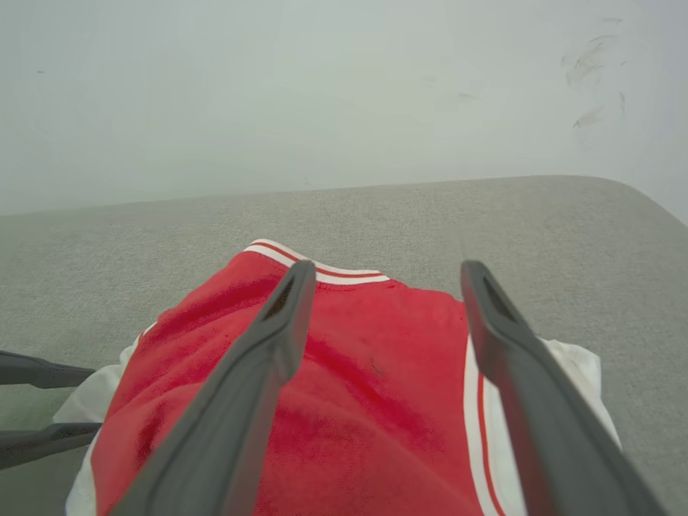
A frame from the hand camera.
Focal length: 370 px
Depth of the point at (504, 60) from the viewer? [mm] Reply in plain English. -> 518 millimeters or so.
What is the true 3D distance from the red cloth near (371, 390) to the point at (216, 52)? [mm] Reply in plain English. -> Around 550 millimeters, point to point.
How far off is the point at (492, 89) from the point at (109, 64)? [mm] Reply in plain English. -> Roughly 583 millimeters in a straight line.
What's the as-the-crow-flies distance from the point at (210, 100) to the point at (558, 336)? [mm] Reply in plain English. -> Around 582 millimeters.
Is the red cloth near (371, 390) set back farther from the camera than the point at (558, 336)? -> Nope.
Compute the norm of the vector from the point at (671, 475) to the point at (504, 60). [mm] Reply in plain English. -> Roughly 541 millimeters in a straight line.
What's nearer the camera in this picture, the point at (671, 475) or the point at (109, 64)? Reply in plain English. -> The point at (671, 475) sits closer.
